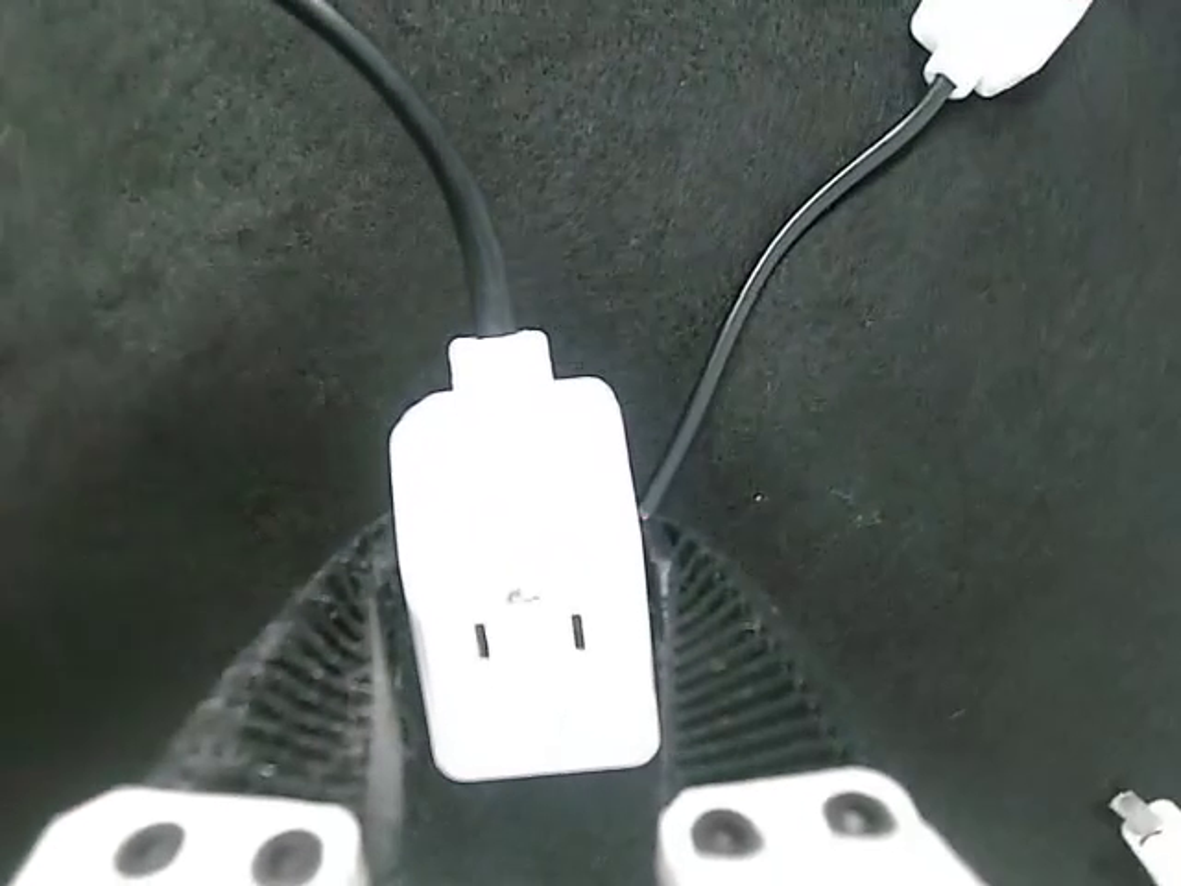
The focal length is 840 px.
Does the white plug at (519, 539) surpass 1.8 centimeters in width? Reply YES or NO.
YES
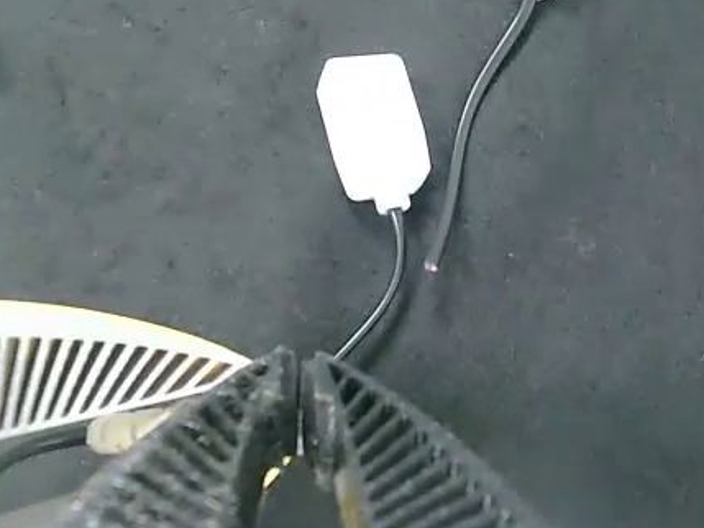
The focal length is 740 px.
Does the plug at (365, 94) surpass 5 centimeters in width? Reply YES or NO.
NO
